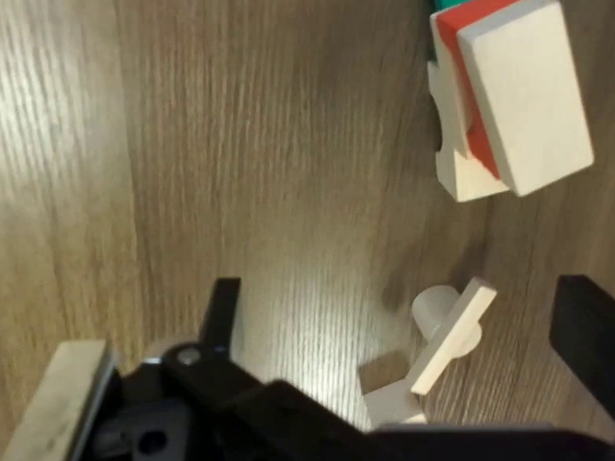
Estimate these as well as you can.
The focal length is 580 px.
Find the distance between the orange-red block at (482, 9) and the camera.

Around 20.0 cm.

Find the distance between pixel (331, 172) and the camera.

Around 29.2 cm.

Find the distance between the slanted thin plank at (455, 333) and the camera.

Around 30.6 cm.

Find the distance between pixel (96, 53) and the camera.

Around 24.8 cm.

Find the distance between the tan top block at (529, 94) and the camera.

Around 18.9 cm.

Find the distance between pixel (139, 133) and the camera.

Around 26.7 cm.

